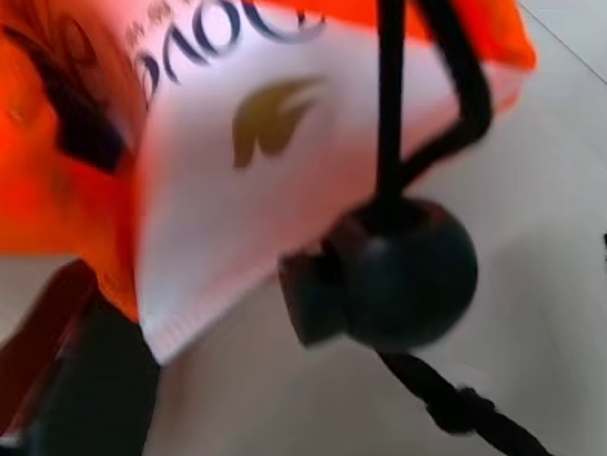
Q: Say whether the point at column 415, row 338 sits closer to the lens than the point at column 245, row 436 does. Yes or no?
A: yes
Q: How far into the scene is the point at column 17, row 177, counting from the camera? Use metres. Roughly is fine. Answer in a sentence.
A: The distance from the camera to the point at column 17, row 177 is 0.07 m.
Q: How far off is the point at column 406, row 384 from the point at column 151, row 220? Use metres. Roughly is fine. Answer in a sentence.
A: The estimated distance from the point at column 406, row 384 to the point at column 151, row 220 is 0.06 m.
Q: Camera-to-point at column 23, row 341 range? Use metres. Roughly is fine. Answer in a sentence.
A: The point at column 23, row 341 appears at a camera distance of 0.07 m.
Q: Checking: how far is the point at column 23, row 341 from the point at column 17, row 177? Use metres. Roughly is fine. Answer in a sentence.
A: Measured in 3D, the distance from the point at column 23, row 341 to the point at column 17, row 177 is 0.02 m.
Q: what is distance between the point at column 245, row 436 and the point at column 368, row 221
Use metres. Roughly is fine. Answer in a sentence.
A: Measured point to point, the point at column 245, row 436 and the point at column 368, row 221 are 0.05 m apart.
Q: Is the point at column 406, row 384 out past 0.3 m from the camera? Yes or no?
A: no
